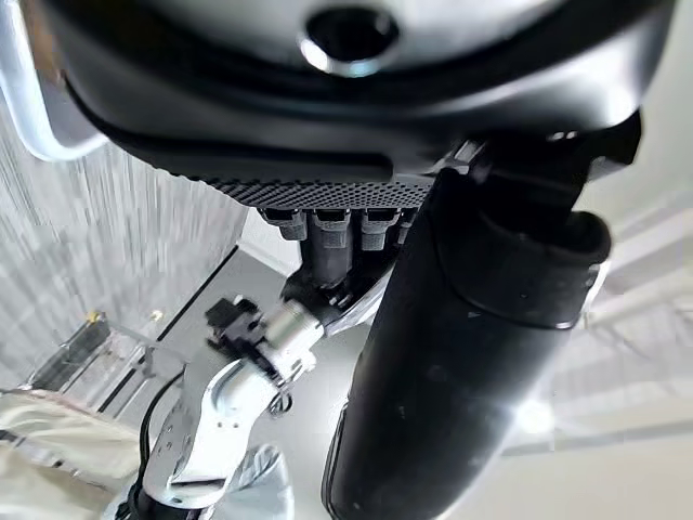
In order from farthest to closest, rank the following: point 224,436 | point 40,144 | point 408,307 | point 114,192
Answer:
point 114,192, point 40,144, point 224,436, point 408,307

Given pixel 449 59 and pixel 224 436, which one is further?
pixel 224 436

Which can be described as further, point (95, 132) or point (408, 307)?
point (95, 132)

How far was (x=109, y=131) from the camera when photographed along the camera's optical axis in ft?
0.201

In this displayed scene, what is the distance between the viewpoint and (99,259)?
4.229 ft

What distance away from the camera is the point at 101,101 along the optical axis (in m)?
0.054

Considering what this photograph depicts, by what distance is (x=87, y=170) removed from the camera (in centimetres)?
104.9

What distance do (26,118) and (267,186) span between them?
45.8 centimetres

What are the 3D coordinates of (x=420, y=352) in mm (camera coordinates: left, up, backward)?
(-13, -17, -71)

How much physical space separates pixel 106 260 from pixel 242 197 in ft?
5.238

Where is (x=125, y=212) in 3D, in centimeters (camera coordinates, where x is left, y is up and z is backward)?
(94.7, 24.0, -130.8)

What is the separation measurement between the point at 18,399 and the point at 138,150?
1347mm

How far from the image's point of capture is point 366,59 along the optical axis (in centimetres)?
4.8

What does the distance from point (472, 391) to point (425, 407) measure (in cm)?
1.2

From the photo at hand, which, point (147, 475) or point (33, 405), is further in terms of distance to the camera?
point (33, 405)

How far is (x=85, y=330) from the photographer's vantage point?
54.44 inches

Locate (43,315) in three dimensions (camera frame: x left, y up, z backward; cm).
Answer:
(112.9, -15.3, -115.2)

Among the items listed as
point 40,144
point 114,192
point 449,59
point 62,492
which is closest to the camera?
point 449,59

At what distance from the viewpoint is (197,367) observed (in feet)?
0.923

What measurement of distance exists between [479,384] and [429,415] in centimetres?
1.5

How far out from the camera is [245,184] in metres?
0.076

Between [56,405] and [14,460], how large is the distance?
162mm

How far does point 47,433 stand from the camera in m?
0.949
